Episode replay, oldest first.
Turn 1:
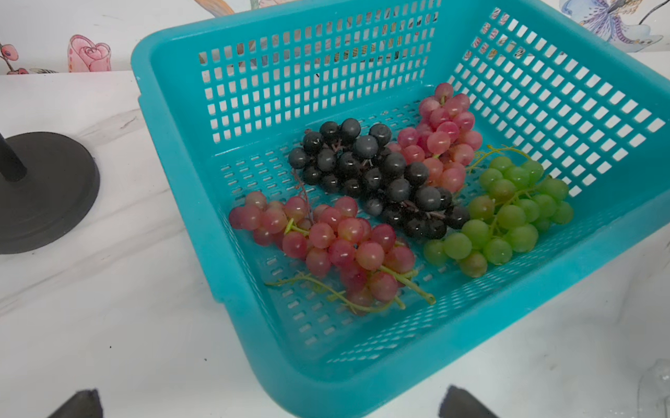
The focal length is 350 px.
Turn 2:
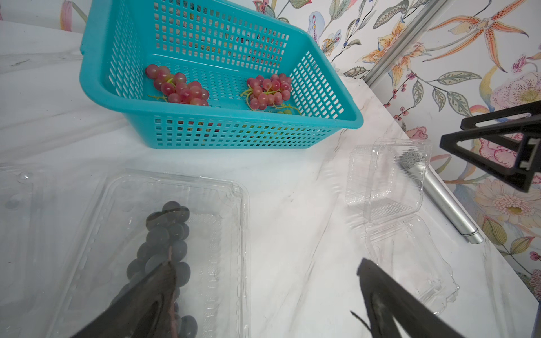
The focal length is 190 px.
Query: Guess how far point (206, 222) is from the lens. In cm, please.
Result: 23.3 centimeters
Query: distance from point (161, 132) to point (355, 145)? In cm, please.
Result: 40.9 centimeters
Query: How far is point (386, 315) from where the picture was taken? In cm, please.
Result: 8.1 centimeters
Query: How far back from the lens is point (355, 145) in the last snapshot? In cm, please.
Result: 45.6 centimeters
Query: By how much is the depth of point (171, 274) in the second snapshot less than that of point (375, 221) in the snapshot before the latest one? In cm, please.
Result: 20.7 centimeters
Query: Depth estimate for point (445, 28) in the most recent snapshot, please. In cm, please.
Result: 54.5 centimeters
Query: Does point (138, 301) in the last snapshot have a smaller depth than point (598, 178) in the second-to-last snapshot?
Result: yes
